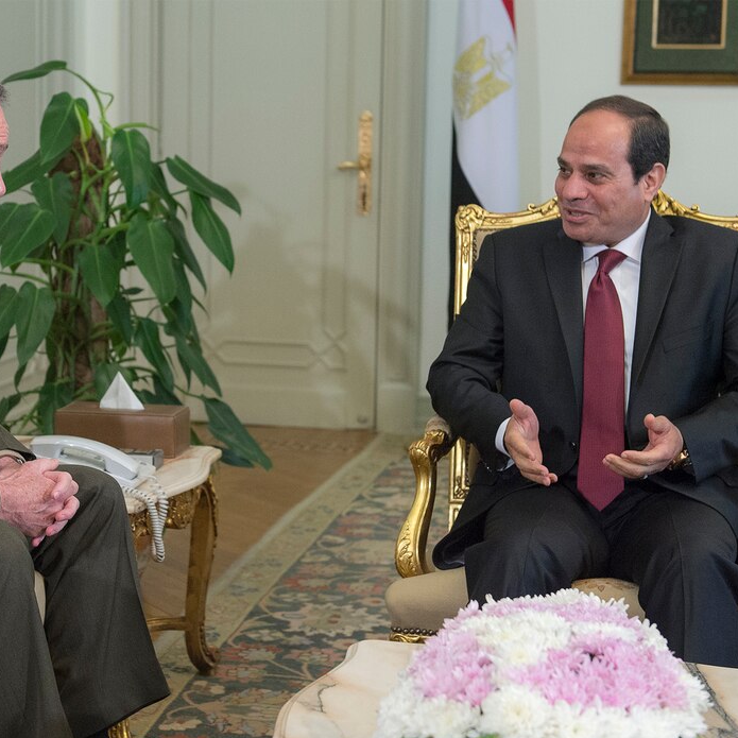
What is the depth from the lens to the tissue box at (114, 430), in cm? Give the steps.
Opposite edges: (54, 427), (190, 432)
Real span across the view ≈ 31.0 cm
Span in pixels = √((190 − 54)² + (432 − 427)²) = 136 px
Focal length ≈ 1250 px
Depth = focal length × real span / span in pixels = 1250 × 31.0 / 136 = 284.9 cm
